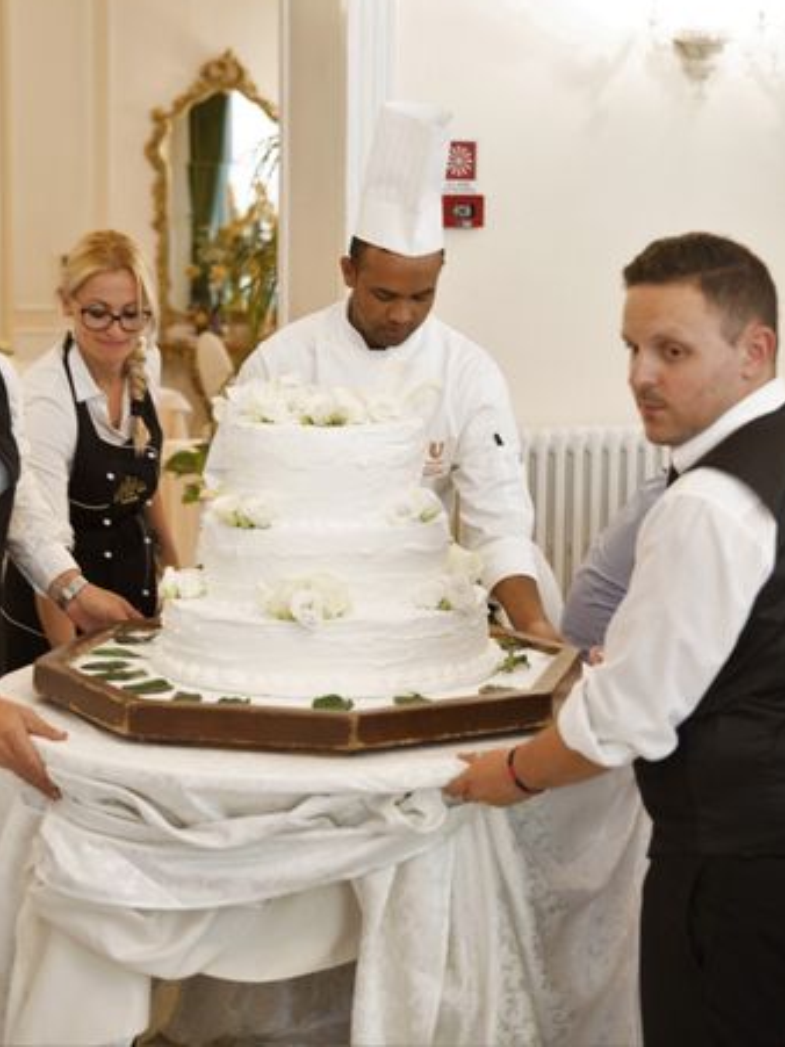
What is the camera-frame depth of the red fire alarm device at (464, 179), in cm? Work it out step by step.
Edges: (464, 139), (464, 230)
Physical span parallel to the image plane ≈ 27.7 cm
Span in the image = 230 - 139 = 91 px
Focal length ≈ 1810 px
Depth = focal length * physical span / span in the image = 1810 * 27.7 / 91 = 551.0 cm
